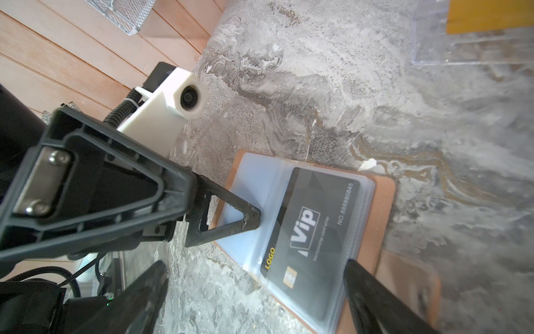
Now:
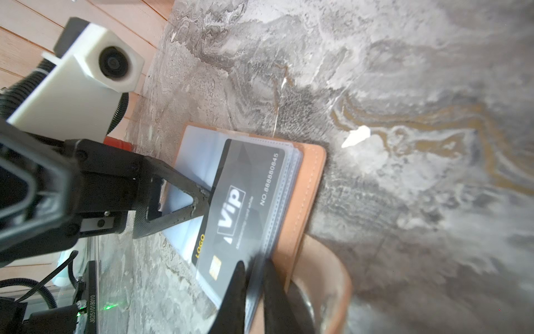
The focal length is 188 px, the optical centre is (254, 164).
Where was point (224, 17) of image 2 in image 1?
[261, 64]
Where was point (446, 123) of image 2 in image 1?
[421, 161]
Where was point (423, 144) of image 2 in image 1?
[408, 172]
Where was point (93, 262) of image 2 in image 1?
[118, 259]
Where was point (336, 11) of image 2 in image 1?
[353, 80]
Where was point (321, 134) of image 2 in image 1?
[343, 161]
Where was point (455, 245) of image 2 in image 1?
[425, 230]
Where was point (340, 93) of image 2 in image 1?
[356, 135]
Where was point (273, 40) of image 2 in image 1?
[305, 90]
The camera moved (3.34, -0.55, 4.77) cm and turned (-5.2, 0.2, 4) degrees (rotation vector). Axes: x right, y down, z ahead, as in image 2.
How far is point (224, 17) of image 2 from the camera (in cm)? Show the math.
In image 1: (261, 64)
Lens distortion: small, but non-square pixels can throw off triangulation
Depth ~ 21.4 cm
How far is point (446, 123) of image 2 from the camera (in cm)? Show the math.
In image 1: (421, 161)
Lens distortion: small
Without the rotation = (421, 161) rotated by (5.2, -0.2, -4) degrees = (420, 132)
Shift in x = 420 - 446 = -26 px
Pixels from centre = 420 - 254 = 166 px
Depth = (focal length * move right - pixels from centre * move ahead) / shift = (188 * 3.34 - 166 * 4.77) / (-26) = (627.92 - 791.82) / (-26) = -163.9 / (-26) = 6.3 cm
